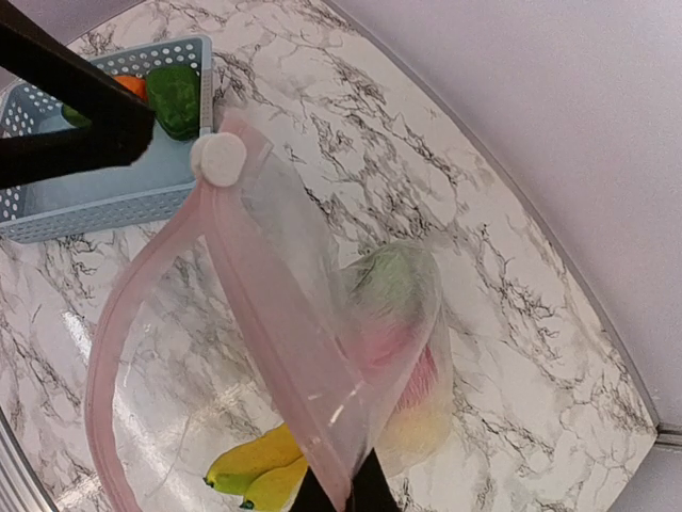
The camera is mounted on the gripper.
- I'd like the distance from the camera to the spot at pixel x=532, y=290.
- 16.2 in
- What is the distance between the camera and the spot at pixel x=509, y=109?
- 15.9 in
- Estimate the distance that separates the spot at pixel x=509, y=109 and the spot at pixel x=453, y=277.
- 8.9 in
- what depth is the spot at pixel x=90, y=255 at
- 14.2 in
- Give me the range from the camera to the spot at pixel x=453, y=277.
- 15.9 in
